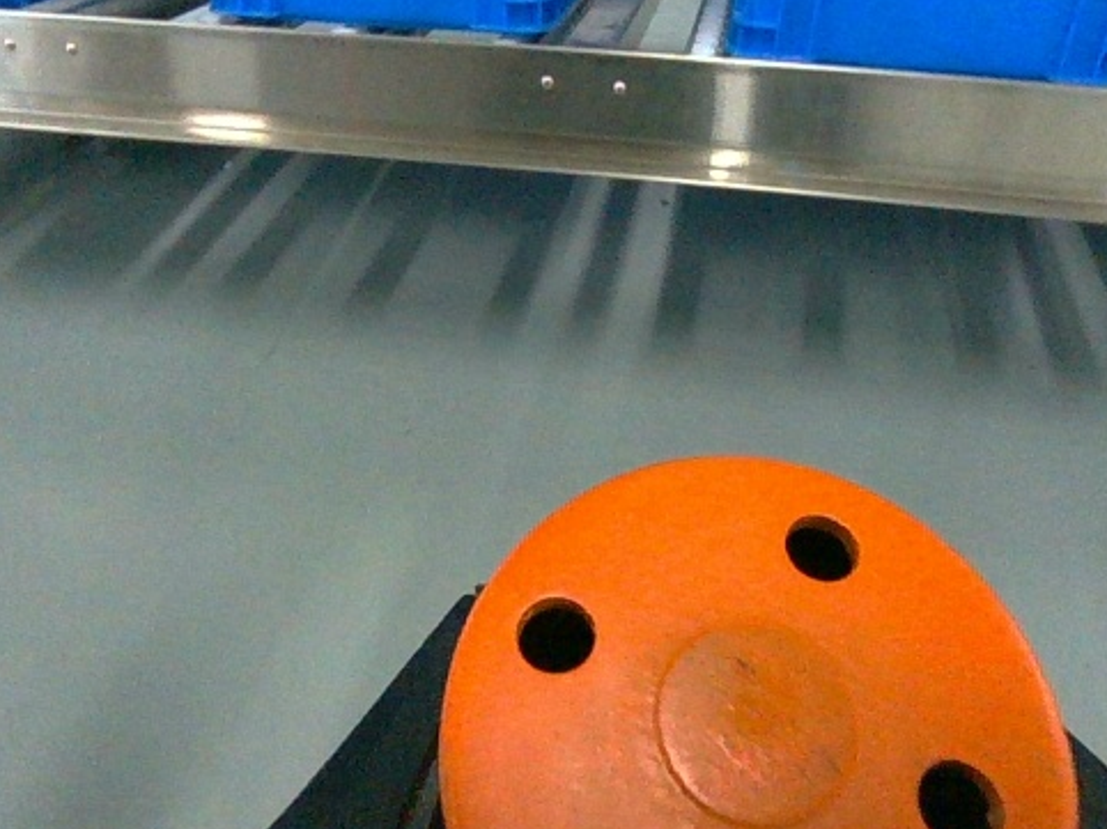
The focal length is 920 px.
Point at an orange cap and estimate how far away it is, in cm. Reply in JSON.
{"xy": [745, 710], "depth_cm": 6.6}
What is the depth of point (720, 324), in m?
1.034
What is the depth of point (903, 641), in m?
0.069
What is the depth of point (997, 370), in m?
0.978
